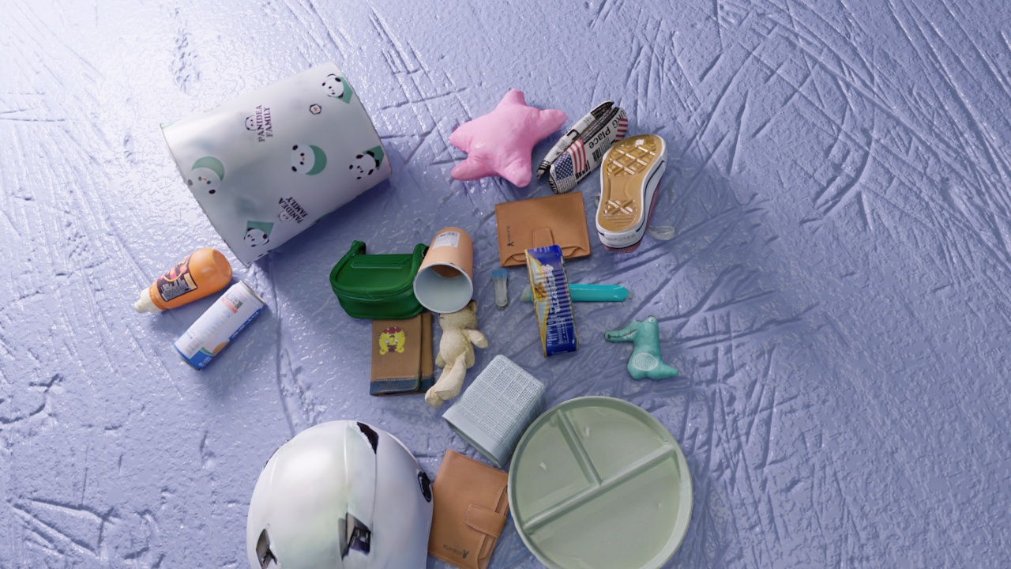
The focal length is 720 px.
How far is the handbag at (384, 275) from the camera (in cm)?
102.4
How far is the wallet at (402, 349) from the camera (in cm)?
100.9
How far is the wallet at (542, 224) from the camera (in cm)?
104.9
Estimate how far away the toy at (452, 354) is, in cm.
96.2
